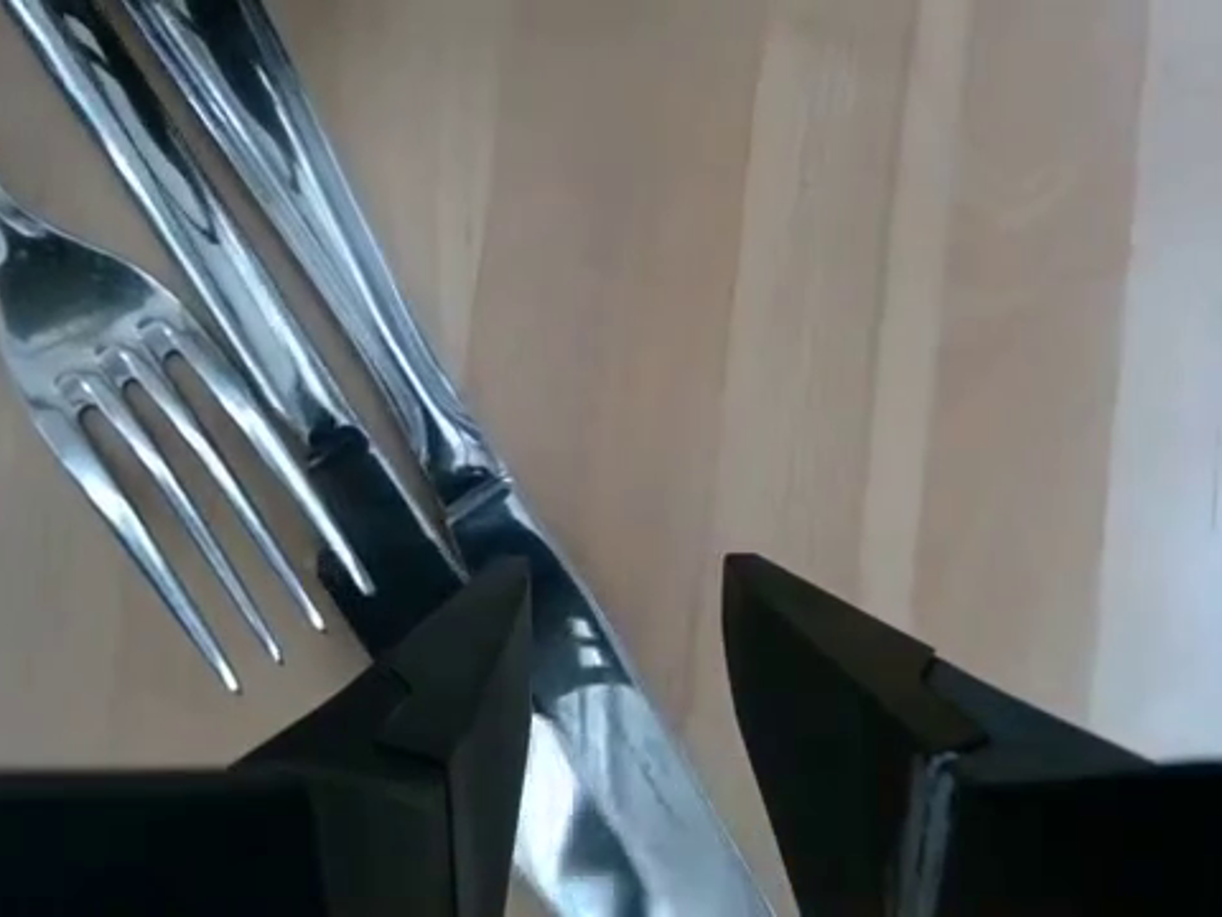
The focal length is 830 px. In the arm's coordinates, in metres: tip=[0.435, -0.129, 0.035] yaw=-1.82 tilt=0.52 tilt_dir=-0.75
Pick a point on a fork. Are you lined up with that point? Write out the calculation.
Fork: pixel (90, 322)
Where the gripper would land: (562, 578)
Gap right in the picture ~ -0.074 m
Gap up in the picture ~ 0.038 m
Picture right, in the arm's axes = (cos(yaw), sin(yaw)) = (cos(-1.82), sin(-1.82)) = (-0.247, -0.969)
Picture up, in the arm's axes = (-sin(yaw), cos(yaw)) = (0.969, -0.247)
Move = gap right * picture right + gap up * picture up = -0.074 * (-0.247, -0.969) + 0.038 * (0.969, -0.247) = (0.055, 0.062) m
New position = tip + move = (0.435, -0.129) + (0.055, 0.062) = (0.490, -0.067) m
Distance to move = sqrt(0.055**2 + 0.062**2) = 0.083 m
Lined up (within 0.02 m)? 0.083 >= 0.02, so no
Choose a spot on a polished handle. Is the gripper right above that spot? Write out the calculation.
Polished handle: pixel (215, 42)
Where the gripper would land: (562, 578)
Gap right in the picture ~ -0.057 m
Gap up in the picture ~ 0.083 m
Picture right, in the arm's axes = (cos(yaw), sin(yaw)) = (cos(-1.82), sin(-1.82)) = (-0.247, -0.969)
Picture up, in the arm's axes = (-sin(yaw), cos(yaw)) = (0.969, -0.247)
Move = gap right * picture right + gap up * picture up = -0.057 * (-0.247, -0.969) + 0.083 * (0.969, -0.247) = (0.095, 0.035) m
New position = tip + move = (0.435, -0.129) + (0.095, 0.035) = (0.530, -0.094) m
Distance to move = sqrt(0.095**2 + 0.035**2) = 0.101 m
Lined up (within 0.02 m)? 0.101 >= 0.02, so no
